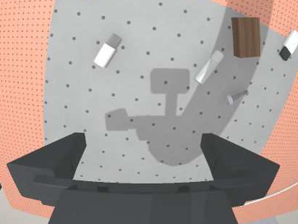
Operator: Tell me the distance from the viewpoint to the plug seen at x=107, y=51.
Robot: 8.6 inches.
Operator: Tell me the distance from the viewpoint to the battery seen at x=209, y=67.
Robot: 9.3 inches.
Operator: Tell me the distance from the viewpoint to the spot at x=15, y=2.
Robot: 7.4 inches.
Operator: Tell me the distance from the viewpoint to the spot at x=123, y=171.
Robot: 12.5 inches.
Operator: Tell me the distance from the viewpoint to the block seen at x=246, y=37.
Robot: 8.5 inches.
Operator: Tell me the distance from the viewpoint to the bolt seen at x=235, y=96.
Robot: 10.3 inches.
